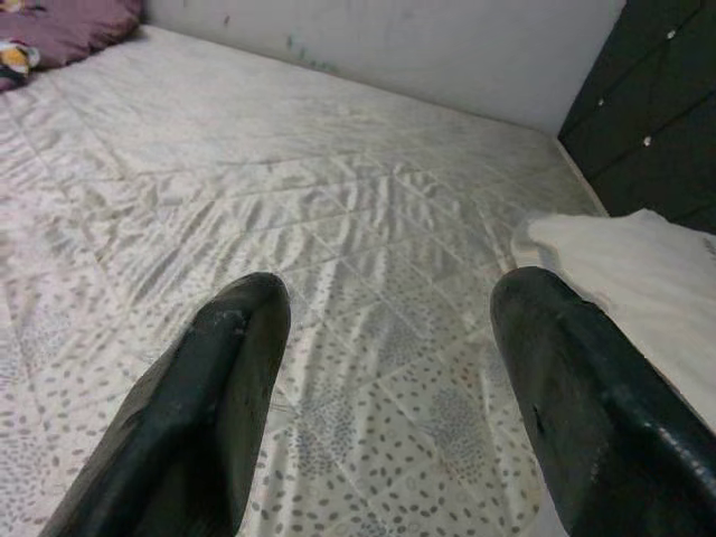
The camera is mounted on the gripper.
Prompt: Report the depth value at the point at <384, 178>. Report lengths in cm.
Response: About 89.3 cm

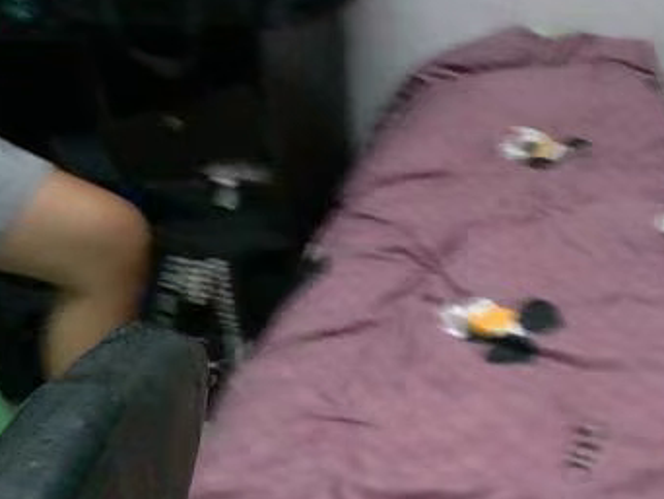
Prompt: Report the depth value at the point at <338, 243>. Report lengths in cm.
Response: About 100.3 cm

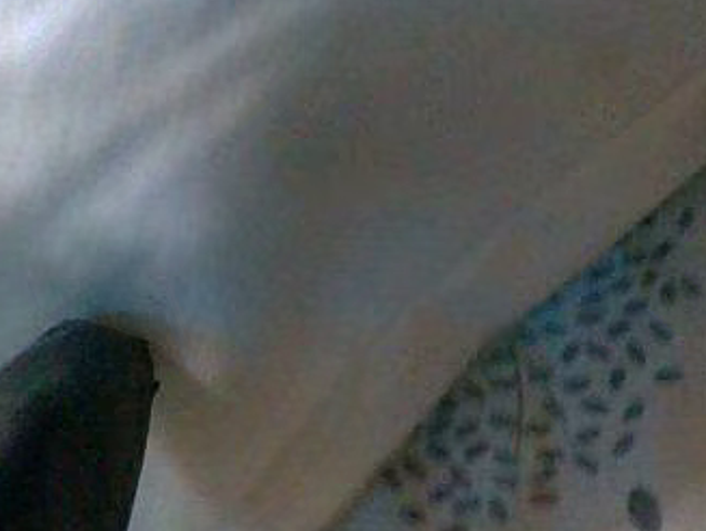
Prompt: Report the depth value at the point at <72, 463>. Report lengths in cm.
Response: About 7.7 cm

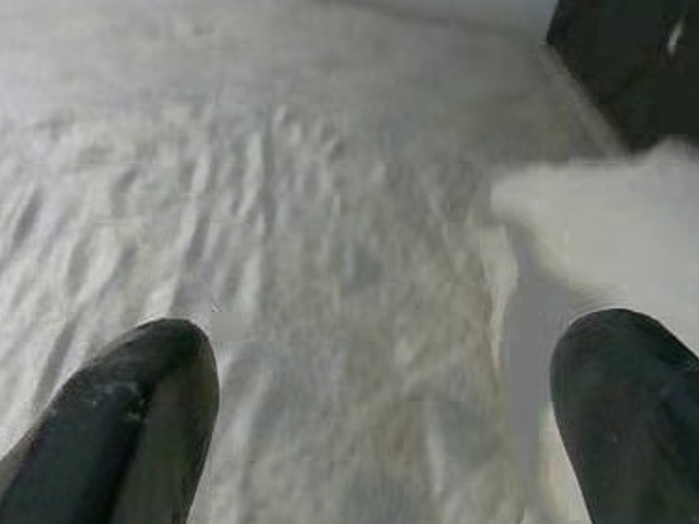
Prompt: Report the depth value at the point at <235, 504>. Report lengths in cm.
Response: About 47.5 cm

